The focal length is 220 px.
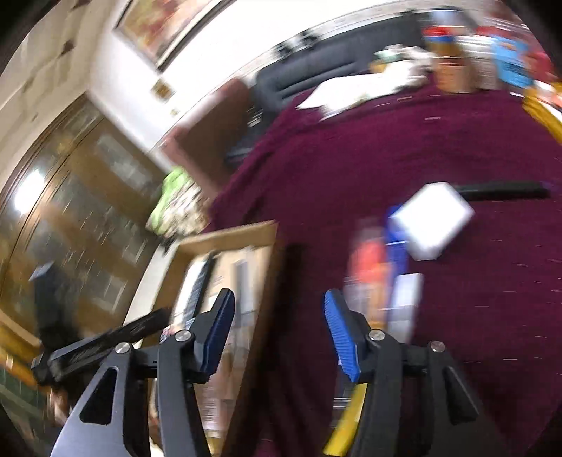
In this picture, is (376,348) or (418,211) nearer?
(376,348)

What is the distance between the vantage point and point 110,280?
220.0 centimetres

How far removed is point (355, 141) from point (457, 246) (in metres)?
0.239

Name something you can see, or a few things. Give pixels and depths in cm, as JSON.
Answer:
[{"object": "maroon counter", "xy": [386, 151], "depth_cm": 26.4}]

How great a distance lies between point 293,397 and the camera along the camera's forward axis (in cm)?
15.2

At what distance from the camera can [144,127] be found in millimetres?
2325

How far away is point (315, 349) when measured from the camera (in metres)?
0.174

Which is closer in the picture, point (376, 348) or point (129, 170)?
point (376, 348)

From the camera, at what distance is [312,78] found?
1167mm

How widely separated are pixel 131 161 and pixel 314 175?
10.789 feet

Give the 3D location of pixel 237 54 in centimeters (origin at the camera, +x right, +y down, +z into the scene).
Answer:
(-35.5, -154.0, 132.3)

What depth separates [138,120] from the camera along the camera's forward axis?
7.229 ft

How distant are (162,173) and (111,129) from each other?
3.803 ft

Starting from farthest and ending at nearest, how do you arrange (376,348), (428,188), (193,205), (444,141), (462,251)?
(193,205), (444,141), (428,188), (462,251), (376,348)

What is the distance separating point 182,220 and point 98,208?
5.239 feet

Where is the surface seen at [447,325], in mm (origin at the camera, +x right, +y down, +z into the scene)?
(132, 70, 121)

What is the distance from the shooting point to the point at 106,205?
2.224m

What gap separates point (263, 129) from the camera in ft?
4.464
